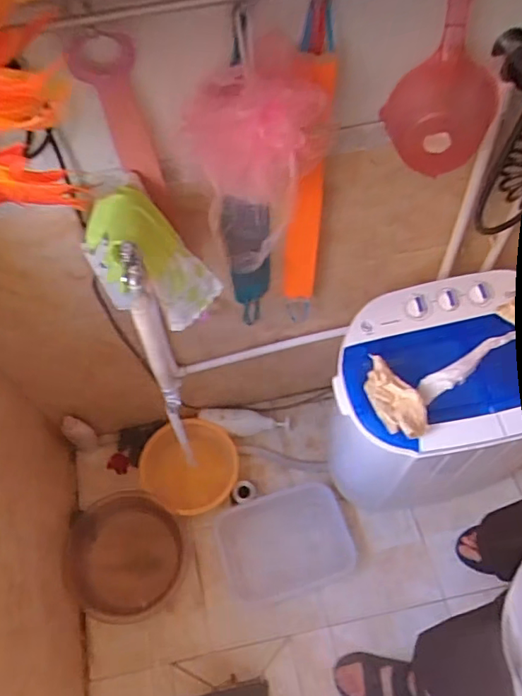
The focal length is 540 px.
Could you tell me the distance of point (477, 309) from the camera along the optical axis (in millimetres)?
1096

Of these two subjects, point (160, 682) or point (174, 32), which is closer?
point (174, 32)

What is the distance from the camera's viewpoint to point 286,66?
706mm

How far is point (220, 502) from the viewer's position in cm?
134.2

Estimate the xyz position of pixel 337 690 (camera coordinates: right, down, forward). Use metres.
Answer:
(0.172, 0.778, 1.213)

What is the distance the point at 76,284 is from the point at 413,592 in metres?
1.066

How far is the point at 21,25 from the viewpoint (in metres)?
0.524

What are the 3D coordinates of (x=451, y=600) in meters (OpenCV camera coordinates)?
(0.457, 0.608, 1.305)

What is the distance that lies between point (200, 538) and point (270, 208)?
89.6 centimetres

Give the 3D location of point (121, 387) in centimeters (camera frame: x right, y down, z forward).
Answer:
(-33.0, 9.5, 125.8)

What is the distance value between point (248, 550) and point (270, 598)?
4.78 inches

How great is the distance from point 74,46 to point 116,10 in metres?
0.072

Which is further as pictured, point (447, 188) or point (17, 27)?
point (447, 188)

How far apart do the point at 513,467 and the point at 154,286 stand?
1099mm

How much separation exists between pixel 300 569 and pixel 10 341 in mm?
867

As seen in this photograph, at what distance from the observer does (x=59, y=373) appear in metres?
1.134

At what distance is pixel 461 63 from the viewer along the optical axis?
0.724m

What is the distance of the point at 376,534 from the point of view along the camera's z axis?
1398mm

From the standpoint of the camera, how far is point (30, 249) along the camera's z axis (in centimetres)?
87.3

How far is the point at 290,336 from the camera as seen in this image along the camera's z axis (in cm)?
130.5

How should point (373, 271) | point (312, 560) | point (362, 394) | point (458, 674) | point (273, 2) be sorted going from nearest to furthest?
1. point (273, 2)
2. point (458, 674)
3. point (362, 394)
4. point (373, 271)
5. point (312, 560)

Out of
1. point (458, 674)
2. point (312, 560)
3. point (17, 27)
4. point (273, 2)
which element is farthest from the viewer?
point (312, 560)

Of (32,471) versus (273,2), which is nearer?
(273,2)
